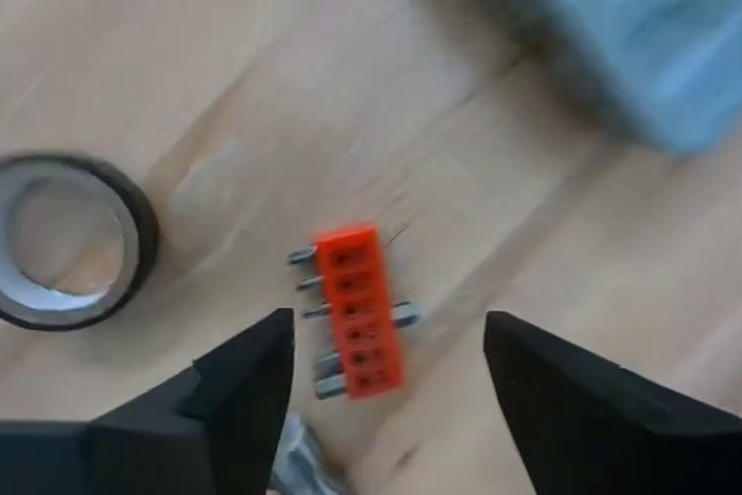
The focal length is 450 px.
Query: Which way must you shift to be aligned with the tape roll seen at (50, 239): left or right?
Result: left
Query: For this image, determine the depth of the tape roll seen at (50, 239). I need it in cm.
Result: about 11.8 cm
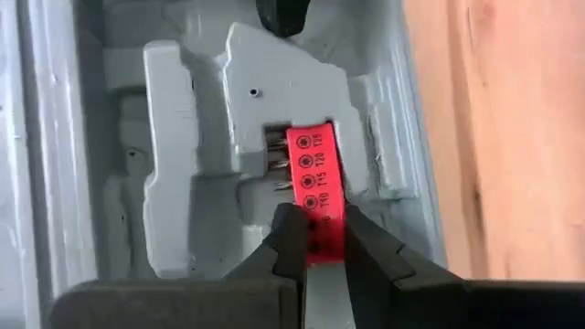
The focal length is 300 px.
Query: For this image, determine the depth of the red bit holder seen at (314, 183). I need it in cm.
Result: about 10.2 cm
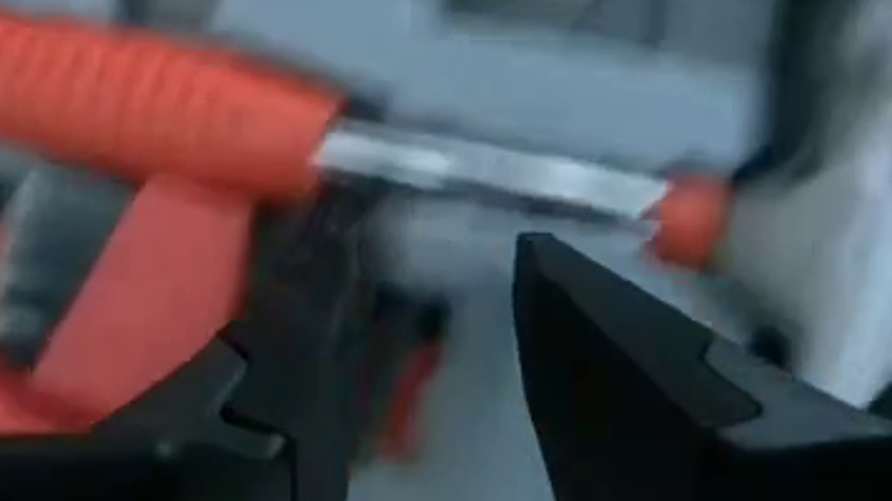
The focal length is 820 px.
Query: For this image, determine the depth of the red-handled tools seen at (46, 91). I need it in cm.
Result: about 12.5 cm
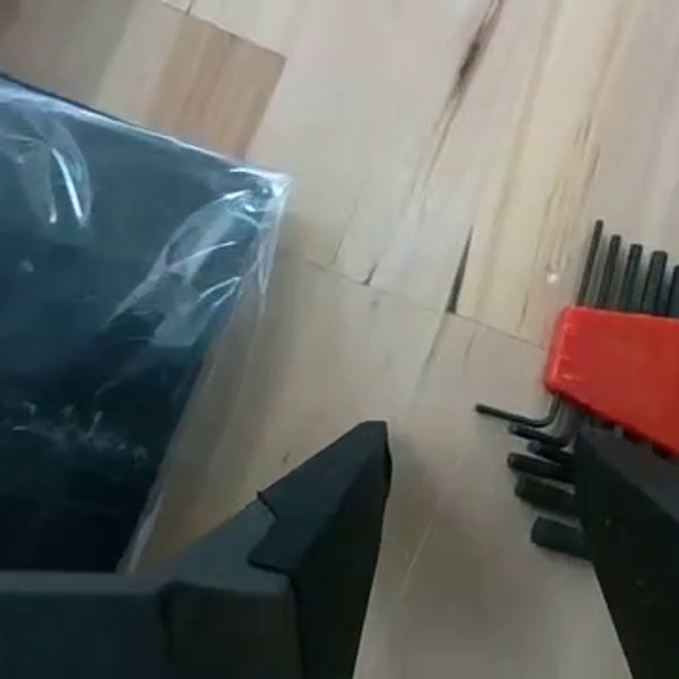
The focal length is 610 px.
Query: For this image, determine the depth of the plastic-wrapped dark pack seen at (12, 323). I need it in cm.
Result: about 8.4 cm
